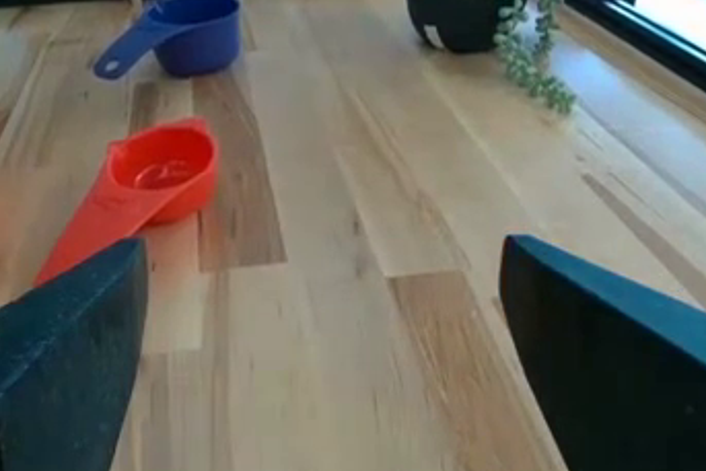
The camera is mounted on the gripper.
[request] remaining TCP advance to the small blue measuring cup seen at 198,54? (in centimeters) A rough figure will do. Number only.
[reply] 41
[request] quick check: the small blue measuring cup seen at 198,54 left or right of the tool tip
[reply] left
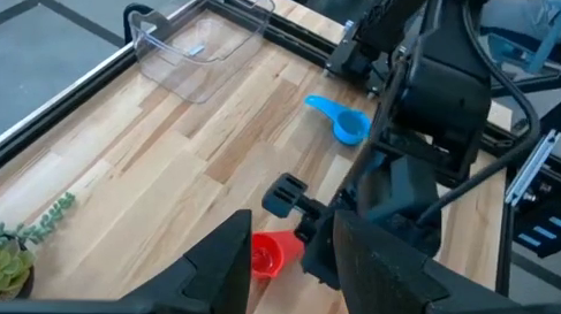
[request] remaining TCP advance to the red cup? (in centimeters) A rough figure will do. Number only.
[reply] 35
